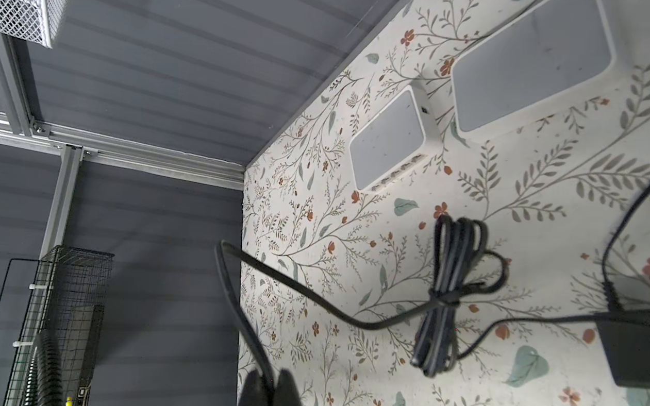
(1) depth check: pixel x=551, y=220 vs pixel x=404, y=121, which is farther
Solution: pixel x=404, y=121
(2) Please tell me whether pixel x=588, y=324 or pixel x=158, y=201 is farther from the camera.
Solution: pixel x=158, y=201
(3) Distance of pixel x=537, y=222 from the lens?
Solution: 273 mm
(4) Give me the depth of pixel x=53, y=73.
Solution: 503 mm
